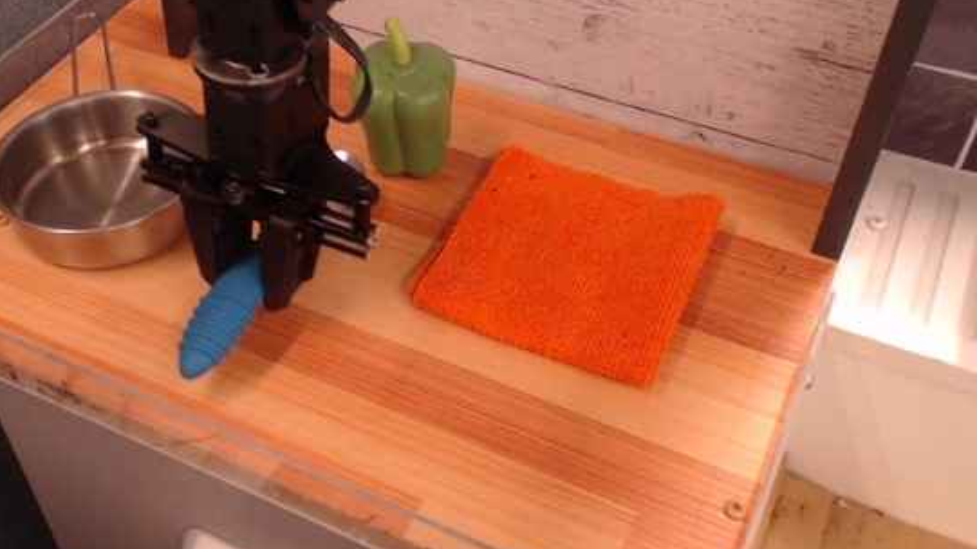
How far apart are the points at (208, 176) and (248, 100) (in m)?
0.051
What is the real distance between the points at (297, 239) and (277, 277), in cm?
2.4
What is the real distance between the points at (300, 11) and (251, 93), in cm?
3.5
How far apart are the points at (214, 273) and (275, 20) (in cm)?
12.1
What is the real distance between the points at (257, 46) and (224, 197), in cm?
7.9
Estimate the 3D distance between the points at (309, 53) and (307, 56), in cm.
0.2
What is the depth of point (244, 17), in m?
0.363
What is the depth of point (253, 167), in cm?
40.1
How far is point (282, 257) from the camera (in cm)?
41.7
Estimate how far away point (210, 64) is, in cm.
37.4
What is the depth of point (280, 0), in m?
0.364
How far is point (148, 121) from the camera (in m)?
0.425
